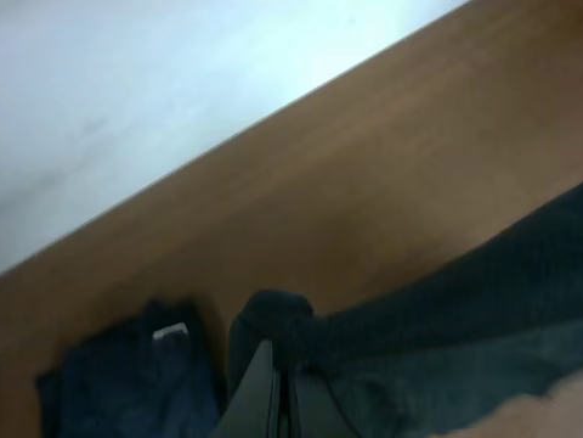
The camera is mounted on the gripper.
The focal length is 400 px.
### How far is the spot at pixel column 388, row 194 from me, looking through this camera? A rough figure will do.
63 cm

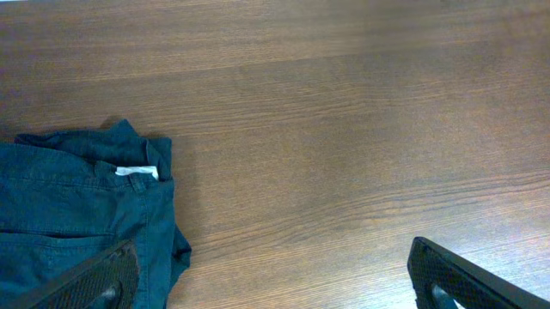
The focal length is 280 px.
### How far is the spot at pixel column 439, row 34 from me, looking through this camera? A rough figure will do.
50 cm

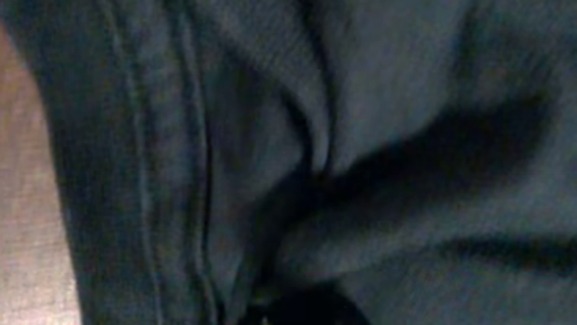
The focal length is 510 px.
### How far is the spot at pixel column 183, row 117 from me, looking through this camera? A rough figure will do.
9 cm

